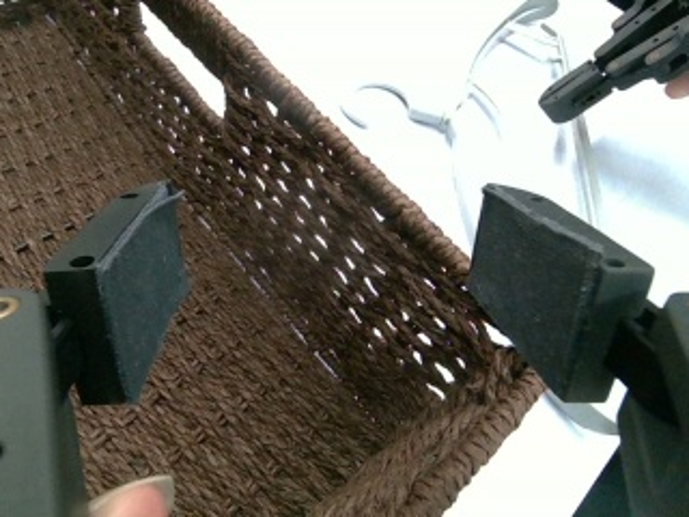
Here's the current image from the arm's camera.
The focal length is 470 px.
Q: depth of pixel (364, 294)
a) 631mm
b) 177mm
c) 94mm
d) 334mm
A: b)
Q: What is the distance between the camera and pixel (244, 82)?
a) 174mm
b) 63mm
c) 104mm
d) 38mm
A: a)
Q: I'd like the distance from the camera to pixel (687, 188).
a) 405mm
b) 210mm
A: a)
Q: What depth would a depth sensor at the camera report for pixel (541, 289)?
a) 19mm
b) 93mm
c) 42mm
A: b)
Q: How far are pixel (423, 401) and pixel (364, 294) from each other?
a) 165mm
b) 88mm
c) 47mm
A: c)
